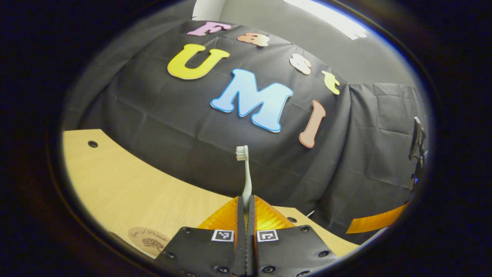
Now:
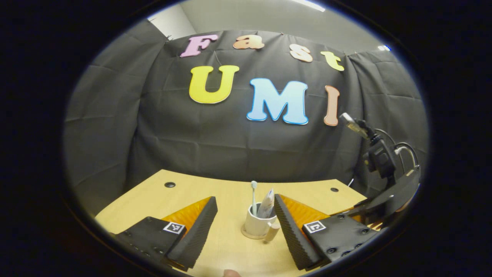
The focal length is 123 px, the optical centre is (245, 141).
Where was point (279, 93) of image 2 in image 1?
[258, 90]
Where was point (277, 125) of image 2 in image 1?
[241, 123]
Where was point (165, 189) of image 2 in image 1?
[85, 146]
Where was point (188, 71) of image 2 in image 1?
[182, 45]
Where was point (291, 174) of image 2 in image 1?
[239, 188]
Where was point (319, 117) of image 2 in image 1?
[294, 131]
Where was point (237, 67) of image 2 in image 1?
[228, 54]
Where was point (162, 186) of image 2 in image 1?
[84, 142]
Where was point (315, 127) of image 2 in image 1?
[286, 141]
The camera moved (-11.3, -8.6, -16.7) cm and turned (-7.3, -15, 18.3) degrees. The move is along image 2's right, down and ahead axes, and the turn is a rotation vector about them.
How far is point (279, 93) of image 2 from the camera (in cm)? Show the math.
Same point in image 1: (258, 90)
Lens distortion: too large to triangulate
Depth ≈ 76.3 cm
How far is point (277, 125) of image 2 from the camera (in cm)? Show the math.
Same point in image 1: (241, 123)
Lens distortion: small
With the camera's turn undone = (241, 123) rotated by (7.3, 15, -18.3) degrees = (265, 103)
Shift in y = 103 - 125 = -22 px
Pixels from centre = 103 - 141 = -38 px
Depth = (focal length * move down - pixels from centre * move ahead) / shift = (123 * (-8.6) - (-38) * (-16.7)) / (-22) = (-1057.8 - 634.6) / (-22) = -1692.4 / (-22) = 76.9 cm
